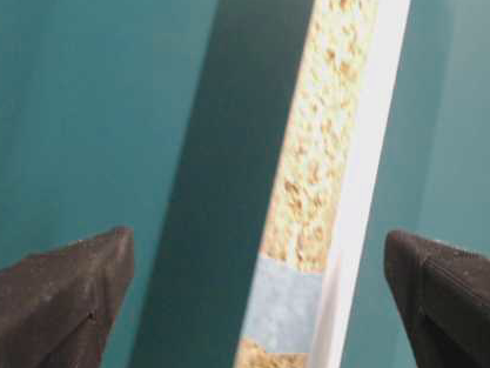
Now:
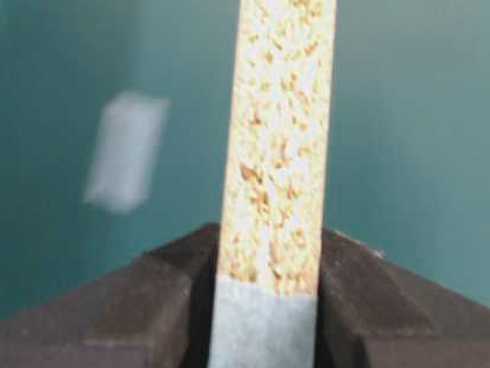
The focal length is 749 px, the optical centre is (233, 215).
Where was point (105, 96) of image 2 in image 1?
out of view
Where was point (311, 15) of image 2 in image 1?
moved
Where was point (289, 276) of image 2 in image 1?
moved
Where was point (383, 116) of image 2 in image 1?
out of view
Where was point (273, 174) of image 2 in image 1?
moved
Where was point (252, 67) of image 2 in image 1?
moved
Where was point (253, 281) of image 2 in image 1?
moved
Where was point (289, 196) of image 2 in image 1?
moved
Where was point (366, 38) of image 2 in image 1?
out of view
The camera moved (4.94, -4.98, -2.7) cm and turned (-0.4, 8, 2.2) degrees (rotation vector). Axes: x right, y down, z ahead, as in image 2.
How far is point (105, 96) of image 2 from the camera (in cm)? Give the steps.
In image 1: out of view, so can't triangulate
Estimated depth ≈ 25.6 cm
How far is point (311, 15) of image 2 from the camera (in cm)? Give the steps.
In image 1: it moved, so can't triangulate
Estimated depth ≈ 12.1 cm
